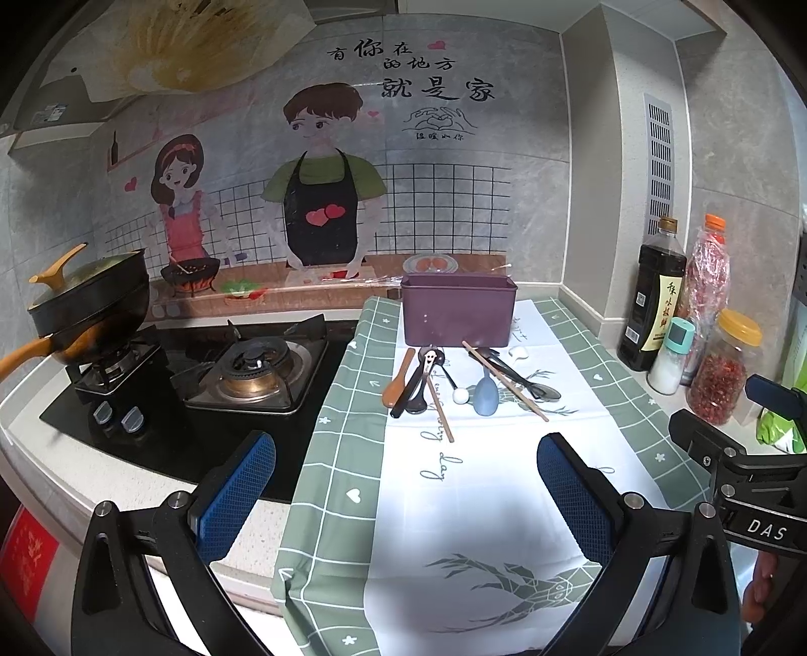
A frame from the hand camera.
depth from camera for the wooden spoon @ (393, 390)
0.422 meters

For a 0.3 meters opening, is the purple utensil box narrow enough? Return a boolean.
true

Report the depth value at the purple utensil box.
0.497 meters

